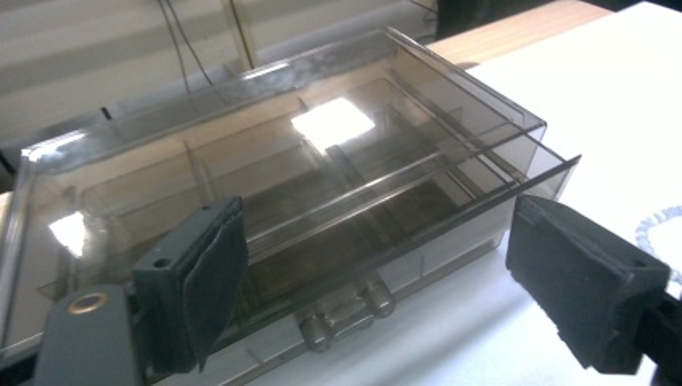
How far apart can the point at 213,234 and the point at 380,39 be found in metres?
0.20

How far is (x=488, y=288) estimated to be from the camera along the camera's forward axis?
21.5 cm

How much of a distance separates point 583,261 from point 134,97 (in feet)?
4.74

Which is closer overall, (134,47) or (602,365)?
(602,365)

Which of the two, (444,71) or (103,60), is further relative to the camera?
(103,60)

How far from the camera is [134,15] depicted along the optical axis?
1.07m

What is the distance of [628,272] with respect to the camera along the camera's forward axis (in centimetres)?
6.1

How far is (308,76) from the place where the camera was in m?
0.23

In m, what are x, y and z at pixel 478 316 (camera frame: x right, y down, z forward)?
(0.081, 0.072, 0.205)

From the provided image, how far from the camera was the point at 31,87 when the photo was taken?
1081 mm

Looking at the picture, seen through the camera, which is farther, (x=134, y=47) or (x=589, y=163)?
(x=134, y=47)

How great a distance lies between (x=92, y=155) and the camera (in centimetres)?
20.8

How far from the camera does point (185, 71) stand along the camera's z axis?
125.5 centimetres

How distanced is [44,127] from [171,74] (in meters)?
0.45

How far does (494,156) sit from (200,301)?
0.14 metres

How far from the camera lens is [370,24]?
1.46 metres

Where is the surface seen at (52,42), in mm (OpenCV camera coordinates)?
(-859, -447, 1029)
